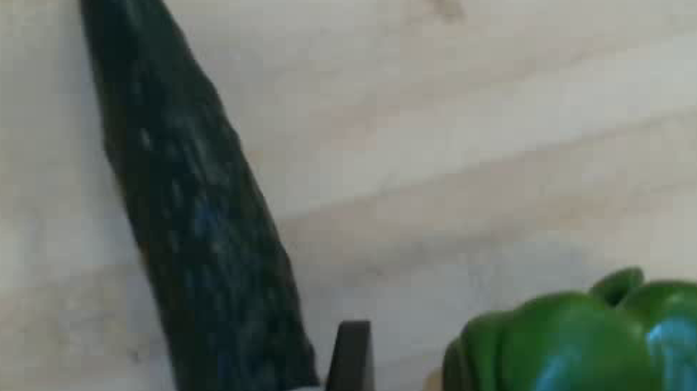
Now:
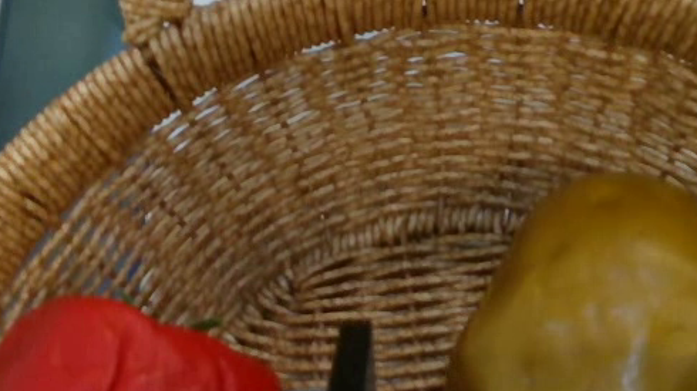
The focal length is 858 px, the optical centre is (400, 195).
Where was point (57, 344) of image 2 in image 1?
out of view
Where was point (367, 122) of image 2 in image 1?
out of view
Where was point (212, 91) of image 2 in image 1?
out of view
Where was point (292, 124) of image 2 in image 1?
out of view
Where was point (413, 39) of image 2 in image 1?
out of view
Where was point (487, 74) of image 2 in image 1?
out of view
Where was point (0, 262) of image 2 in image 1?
out of view
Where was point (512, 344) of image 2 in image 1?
out of view
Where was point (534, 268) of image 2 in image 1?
out of view
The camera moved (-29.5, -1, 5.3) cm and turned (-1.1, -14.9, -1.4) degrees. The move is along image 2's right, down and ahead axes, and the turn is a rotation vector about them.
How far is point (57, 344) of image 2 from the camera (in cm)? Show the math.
Match in image 1: out of view, so can't triangulate
Depth ~ 19.3 cm
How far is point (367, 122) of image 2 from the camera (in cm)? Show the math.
Match in image 1: out of view, so can't triangulate
Depth ~ 25.0 cm
